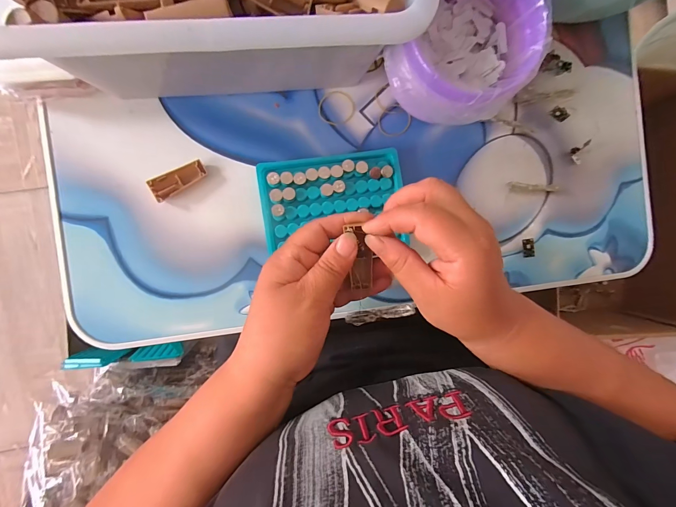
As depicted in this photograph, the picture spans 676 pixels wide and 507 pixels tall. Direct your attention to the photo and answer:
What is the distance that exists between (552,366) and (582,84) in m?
0.302

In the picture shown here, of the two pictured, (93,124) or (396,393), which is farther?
(93,124)

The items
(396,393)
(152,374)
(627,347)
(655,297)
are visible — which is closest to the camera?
(396,393)

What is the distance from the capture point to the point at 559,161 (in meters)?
0.334

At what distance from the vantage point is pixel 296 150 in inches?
11.98

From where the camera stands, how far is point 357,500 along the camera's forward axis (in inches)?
6.43

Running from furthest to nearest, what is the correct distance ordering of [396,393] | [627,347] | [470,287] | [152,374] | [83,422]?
[627,347] → [152,374] → [83,422] → [396,393] → [470,287]

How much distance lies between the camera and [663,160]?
0.524m

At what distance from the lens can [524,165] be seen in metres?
0.333

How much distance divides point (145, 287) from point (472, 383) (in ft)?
0.929

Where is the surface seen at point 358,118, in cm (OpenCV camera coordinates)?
(2.0, -13.2, 31.2)

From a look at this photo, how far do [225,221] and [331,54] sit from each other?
17.4 cm

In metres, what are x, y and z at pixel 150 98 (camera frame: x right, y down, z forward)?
(-0.170, -0.140, 0.289)

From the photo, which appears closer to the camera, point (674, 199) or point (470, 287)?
point (470, 287)

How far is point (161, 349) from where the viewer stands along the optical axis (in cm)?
67.0

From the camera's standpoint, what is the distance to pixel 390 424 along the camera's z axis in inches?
7.63

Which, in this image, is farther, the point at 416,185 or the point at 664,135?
the point at 664,135

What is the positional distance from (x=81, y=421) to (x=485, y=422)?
0.617 meters

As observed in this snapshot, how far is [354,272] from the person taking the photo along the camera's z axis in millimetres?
241

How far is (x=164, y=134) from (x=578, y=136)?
0.408 m

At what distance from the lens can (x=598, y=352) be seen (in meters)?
0.239

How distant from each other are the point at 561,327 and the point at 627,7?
1.121 feet

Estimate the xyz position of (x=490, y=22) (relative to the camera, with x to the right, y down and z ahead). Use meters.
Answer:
(0.128, -0.193, 0.267)
